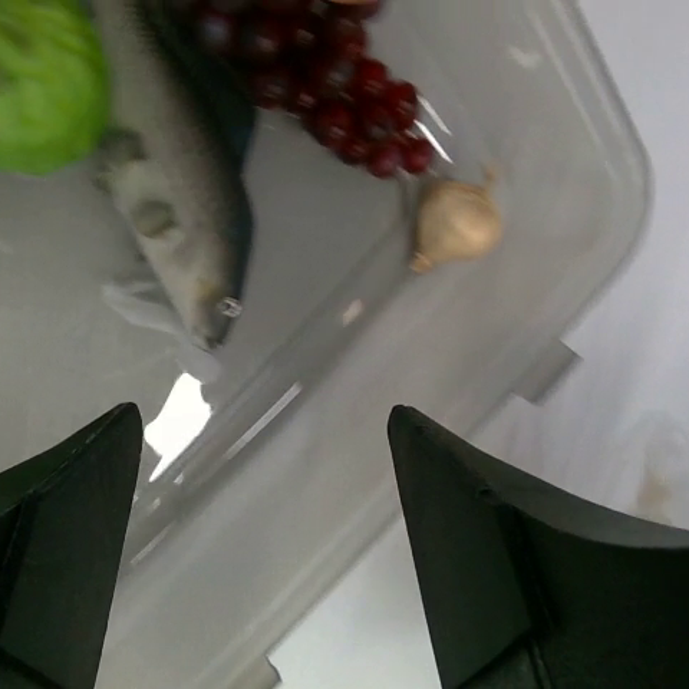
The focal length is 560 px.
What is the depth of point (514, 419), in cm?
40.1
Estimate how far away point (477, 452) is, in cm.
10.7
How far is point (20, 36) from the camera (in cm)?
18.5
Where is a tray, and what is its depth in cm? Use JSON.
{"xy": [596, 273], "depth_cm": 27.7}
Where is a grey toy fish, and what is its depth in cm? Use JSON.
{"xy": [174, 185], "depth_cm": 24.6}
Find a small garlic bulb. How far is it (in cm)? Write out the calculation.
Pixel: (457, 223)
Edges: (415, 226), (499, 219)
Span in the image = √((499 − 415)² + (226 − 219)²) = 84 px
True span ≈ 4.5 cm
Distance from the camera = focal length × true span ÷ span in the image = 560 × 4.5 ÷ 84 = 30.0 cm
